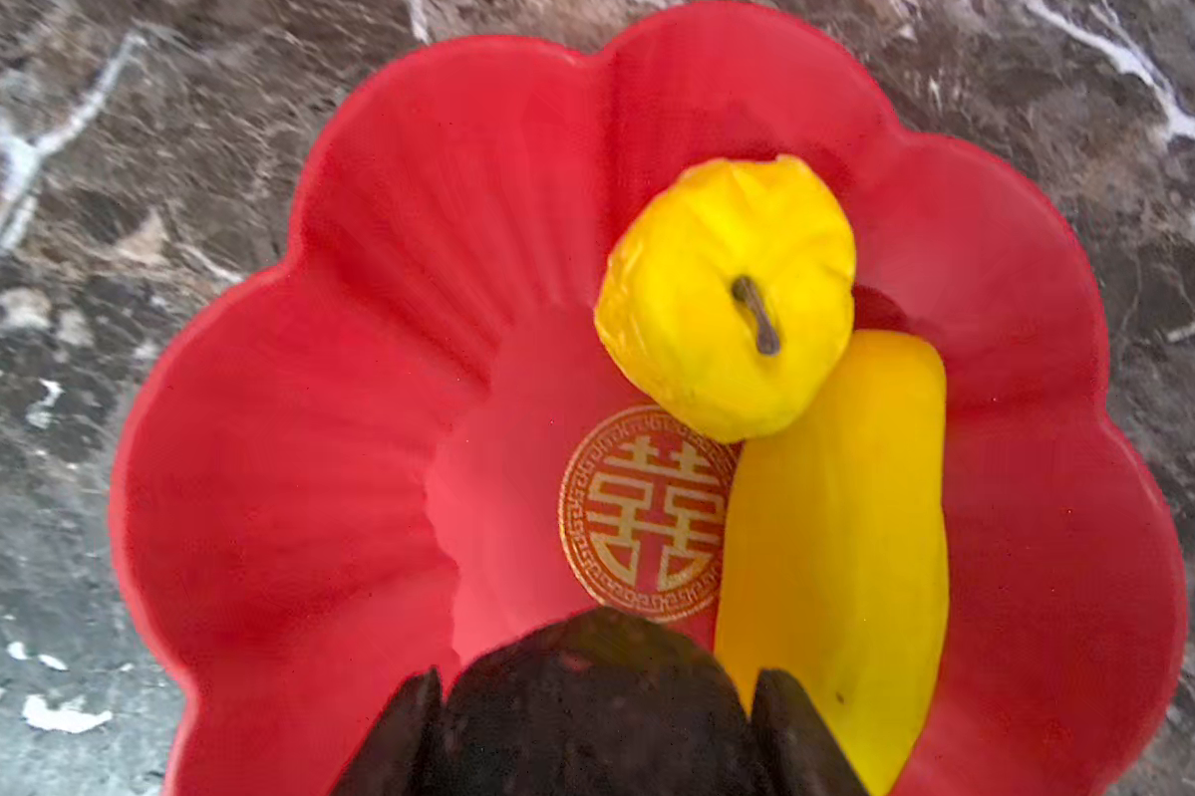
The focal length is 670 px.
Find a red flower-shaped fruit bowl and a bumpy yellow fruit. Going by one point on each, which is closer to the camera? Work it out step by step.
Red flower-shaped fruit bowl: at (367, 415), depth ≈ 18.1 cm
Bumpy yellow fruit: at (726, 308), depth ≈ 15.4 cm
Depths: 15.4 < 18.1
Answer: bumpy yellow fruit
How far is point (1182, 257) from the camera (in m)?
0.25
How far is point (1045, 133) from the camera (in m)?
0.25
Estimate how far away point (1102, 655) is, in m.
0.17
